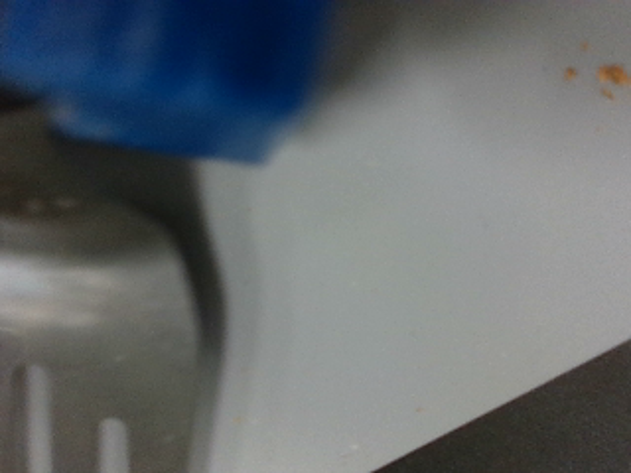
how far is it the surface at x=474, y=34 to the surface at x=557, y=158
Estimated: 21 mm.
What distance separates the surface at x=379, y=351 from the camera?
92 mm or so.
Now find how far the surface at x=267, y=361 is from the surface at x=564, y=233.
About 47 mm, straight-line.
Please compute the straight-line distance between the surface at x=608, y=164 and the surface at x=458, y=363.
About 36 mm apart.
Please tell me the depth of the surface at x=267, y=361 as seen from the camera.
I'd estimate 91 mm.
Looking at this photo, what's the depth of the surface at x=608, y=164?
Roughly 82 mm.
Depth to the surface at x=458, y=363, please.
94 mm or so.
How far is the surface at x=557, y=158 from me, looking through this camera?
It's about 81 mm away.
